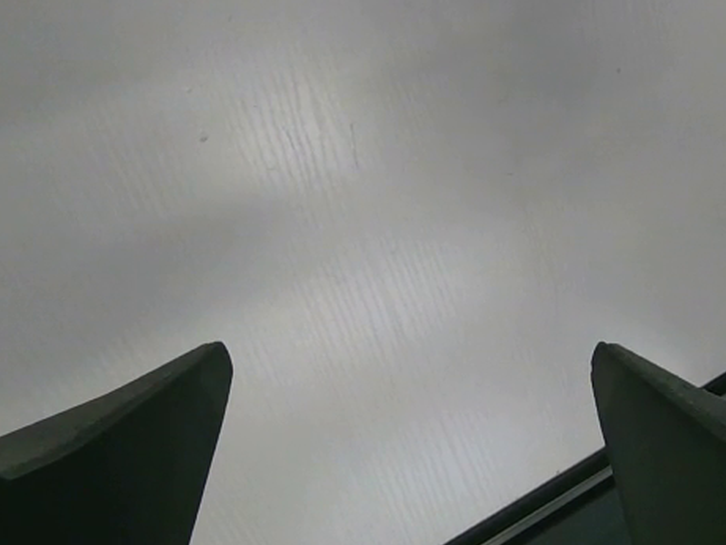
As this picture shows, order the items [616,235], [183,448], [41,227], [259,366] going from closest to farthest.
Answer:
[183,448], [41,227], [259,366], [616,235]

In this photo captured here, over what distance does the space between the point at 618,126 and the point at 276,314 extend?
243mm

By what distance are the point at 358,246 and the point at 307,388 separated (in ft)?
0.28

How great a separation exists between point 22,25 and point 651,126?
35.3 centimetres

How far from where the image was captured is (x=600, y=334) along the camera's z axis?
418 mm

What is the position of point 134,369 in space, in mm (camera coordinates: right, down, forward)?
(-116, 50, 324)

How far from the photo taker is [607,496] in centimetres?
45.5

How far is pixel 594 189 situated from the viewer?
38.8 cm

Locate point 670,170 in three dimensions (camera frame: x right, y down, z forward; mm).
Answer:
(209, -69, 405)

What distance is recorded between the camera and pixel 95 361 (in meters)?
0.32

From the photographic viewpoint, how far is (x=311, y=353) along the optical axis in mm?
352

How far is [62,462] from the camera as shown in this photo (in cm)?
8.4

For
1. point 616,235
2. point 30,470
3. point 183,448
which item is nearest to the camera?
point 30,470

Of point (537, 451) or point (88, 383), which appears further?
point (537, 451)

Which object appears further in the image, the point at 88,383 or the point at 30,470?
the point at 88,383

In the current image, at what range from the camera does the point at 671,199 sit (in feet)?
1.35

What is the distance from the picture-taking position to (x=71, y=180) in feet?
0.97

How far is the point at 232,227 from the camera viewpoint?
32.3cm

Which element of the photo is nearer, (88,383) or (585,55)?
(88,383)

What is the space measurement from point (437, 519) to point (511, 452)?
6.7 cm

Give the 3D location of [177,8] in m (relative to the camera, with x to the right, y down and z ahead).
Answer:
(-0.085, -0.121, 0.293)

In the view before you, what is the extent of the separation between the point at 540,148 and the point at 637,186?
0.270ft

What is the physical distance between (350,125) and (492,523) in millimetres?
290
